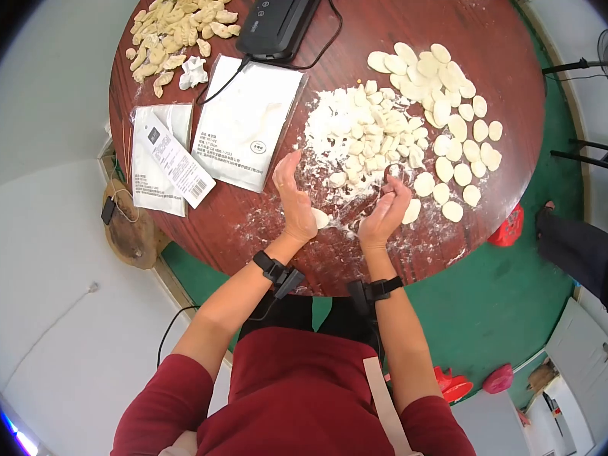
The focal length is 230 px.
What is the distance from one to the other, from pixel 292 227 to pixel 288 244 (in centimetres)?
3.2

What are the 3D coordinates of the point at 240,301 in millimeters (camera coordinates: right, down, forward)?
(-105, 120, 364)

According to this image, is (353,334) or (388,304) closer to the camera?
(388,304)

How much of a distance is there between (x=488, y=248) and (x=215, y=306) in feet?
5.03

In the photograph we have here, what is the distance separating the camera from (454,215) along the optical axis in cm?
43.6

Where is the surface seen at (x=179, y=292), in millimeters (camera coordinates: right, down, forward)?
(-905, 458, 1476)

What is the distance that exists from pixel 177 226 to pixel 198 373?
39.0cm

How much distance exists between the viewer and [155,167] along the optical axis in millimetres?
444

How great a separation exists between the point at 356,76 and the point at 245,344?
619 millimetres

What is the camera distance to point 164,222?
0.53 metres

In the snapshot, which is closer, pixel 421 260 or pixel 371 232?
pixel 371 232

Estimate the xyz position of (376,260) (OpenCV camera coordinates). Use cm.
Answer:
(13.1, 5.8, 40.5)

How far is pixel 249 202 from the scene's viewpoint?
0.48 metres

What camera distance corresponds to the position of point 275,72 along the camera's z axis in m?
0.36

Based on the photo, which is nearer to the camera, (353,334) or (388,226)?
(388,226)

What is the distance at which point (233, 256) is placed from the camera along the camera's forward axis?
53.8 centimetres

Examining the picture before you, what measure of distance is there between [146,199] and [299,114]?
41.3cm

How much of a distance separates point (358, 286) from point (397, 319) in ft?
0.34

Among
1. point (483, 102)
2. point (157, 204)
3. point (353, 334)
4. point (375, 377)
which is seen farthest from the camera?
point (353, 334)

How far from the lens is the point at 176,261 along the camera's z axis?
1499mm

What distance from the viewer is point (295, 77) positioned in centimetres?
36.4

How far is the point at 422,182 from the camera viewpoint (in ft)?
1.38

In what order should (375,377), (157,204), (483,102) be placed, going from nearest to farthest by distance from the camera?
(375,377) → (483,102) → (157,204)
